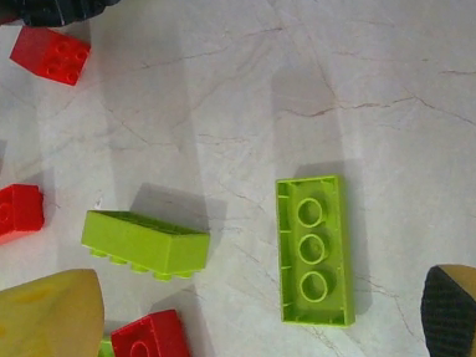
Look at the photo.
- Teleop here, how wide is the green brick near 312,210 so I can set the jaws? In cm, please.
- Best guess: 3.2 centimeters.
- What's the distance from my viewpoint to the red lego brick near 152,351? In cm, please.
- Somewhere near 24.1 centimeters.
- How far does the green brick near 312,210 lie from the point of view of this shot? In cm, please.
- That's 22.4 centimeters.
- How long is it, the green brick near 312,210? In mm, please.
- It's about 63 millimeters long.
